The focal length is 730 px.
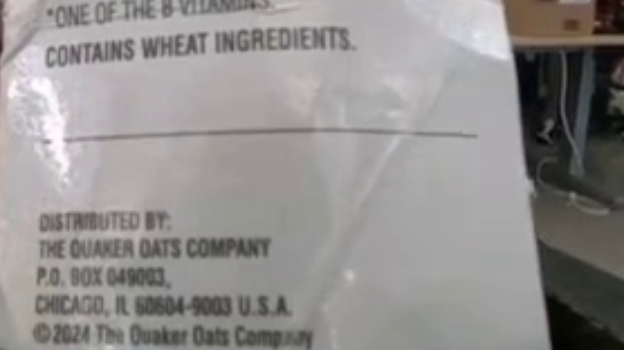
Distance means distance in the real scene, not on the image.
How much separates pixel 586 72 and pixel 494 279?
362.7cm

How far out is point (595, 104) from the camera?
4.019m

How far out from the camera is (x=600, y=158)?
3972 millimetres

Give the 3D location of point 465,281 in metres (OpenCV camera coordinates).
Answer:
(0.013, 0.009, 0.071)

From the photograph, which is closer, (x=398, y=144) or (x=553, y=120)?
(x=398, y=144)

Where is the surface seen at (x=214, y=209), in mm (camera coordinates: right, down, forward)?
(-9, 3, 66)

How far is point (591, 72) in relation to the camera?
347.4cm

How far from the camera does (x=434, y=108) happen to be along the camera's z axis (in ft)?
0.240

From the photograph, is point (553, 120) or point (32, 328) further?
point (553, 120)

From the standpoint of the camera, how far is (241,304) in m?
0.066

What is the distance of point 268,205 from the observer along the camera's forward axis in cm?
6.7

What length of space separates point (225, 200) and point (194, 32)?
1.7cm

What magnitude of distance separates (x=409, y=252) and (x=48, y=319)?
0.110 ft

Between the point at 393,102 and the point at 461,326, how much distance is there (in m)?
0.021

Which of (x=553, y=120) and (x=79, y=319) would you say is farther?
(x=553, y=120)

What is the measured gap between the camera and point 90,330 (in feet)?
0.210

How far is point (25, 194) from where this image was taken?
67 millimetres

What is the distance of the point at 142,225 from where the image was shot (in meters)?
0.066

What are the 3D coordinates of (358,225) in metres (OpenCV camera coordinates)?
(0.004, 0.004, 0.069)

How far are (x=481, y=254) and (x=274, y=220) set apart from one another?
0.064 feet
